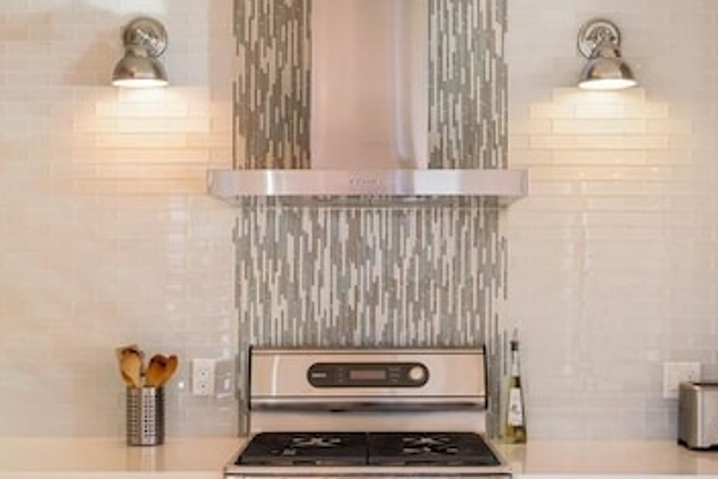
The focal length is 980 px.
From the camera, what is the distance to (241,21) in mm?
3317

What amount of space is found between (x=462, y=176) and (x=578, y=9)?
0.88 m

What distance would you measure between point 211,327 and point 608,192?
4.61ft

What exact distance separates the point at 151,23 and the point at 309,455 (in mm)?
1508

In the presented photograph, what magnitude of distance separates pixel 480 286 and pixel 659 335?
2.05 ft

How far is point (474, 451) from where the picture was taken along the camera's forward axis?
2867 millimetres

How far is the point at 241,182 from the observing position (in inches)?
112

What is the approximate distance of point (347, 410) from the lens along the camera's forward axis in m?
3.22

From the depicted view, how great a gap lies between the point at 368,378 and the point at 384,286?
31 cm

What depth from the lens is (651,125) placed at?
330cm

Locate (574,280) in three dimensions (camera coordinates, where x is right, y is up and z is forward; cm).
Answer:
(72, -14, 329)

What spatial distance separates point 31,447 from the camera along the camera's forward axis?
3.07 metres

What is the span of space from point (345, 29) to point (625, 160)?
3.40ft

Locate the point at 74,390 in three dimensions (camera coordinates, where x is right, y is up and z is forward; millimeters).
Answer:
(-954, -507, 3287)

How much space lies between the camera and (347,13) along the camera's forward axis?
10.0 feet

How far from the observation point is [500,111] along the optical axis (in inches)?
130

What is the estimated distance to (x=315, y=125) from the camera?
3014 millimetres

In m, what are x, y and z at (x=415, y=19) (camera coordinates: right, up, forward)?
(0.17, 0.67, 3.05)
